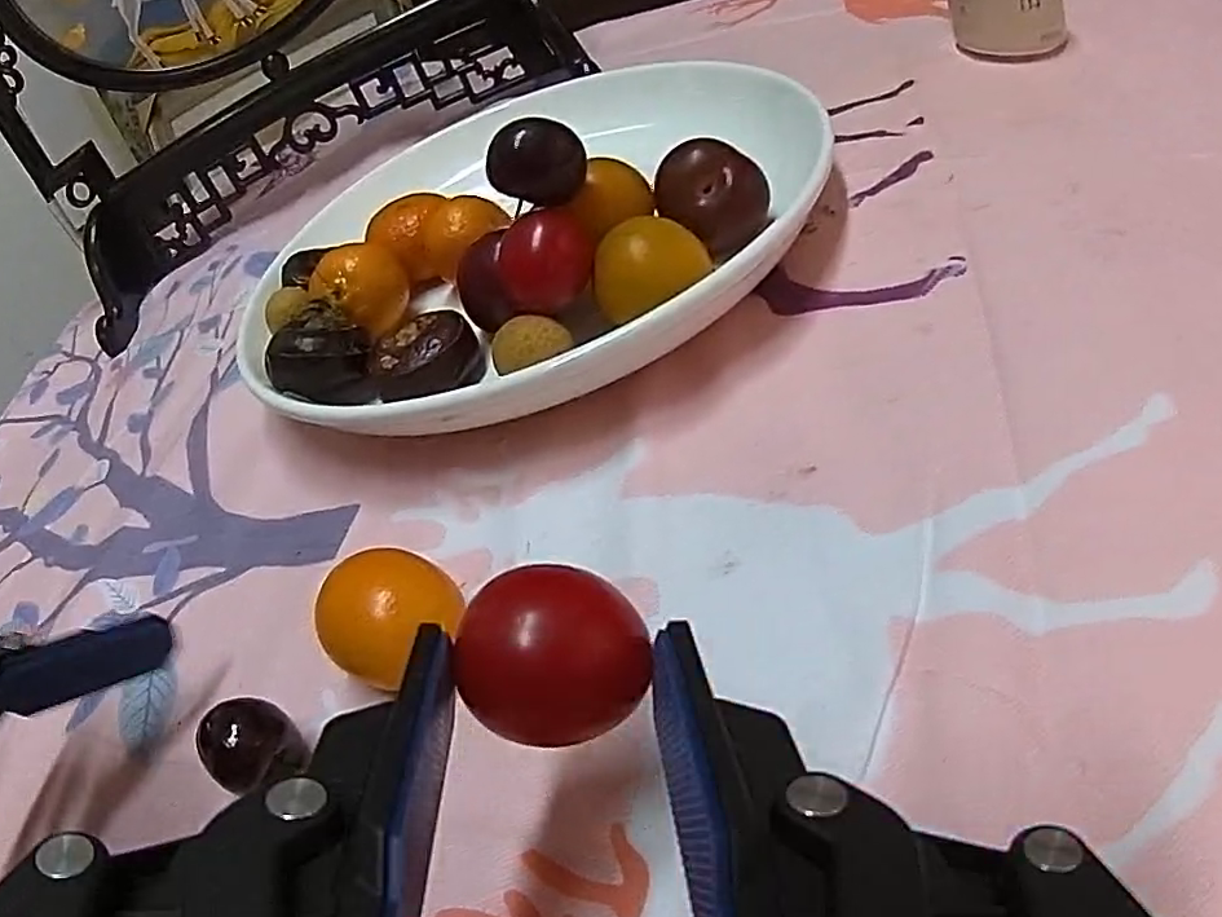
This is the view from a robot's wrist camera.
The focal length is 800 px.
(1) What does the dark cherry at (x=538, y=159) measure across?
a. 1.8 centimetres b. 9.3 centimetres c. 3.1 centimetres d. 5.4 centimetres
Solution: c
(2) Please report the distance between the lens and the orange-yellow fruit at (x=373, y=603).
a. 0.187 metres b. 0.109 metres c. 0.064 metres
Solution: a
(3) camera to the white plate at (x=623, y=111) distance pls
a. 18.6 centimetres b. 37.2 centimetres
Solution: b
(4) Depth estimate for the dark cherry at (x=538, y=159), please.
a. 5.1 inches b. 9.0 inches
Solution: b
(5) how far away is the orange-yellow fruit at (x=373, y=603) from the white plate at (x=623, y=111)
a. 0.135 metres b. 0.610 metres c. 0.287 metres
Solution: c
